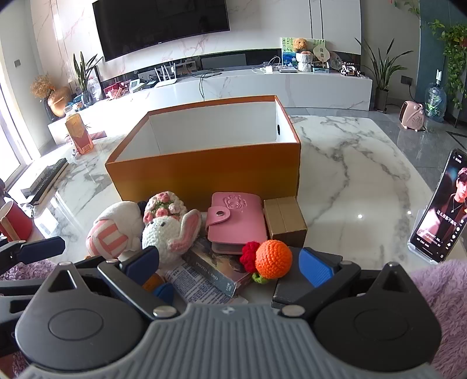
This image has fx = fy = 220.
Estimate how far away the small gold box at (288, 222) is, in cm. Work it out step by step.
True span ≈ 5.0 cm
Opposite edges: (267, 227), (304, 219)
Apparent span = √((304 - 267)² + (227 - 219)²) = 38 px
Depth = focal length · true span / apparent span = 220 · 5.0 / 38 = 28.9 cm
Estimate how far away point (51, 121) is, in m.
2.01
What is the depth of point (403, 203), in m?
0.34
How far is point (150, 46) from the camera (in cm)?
163.8
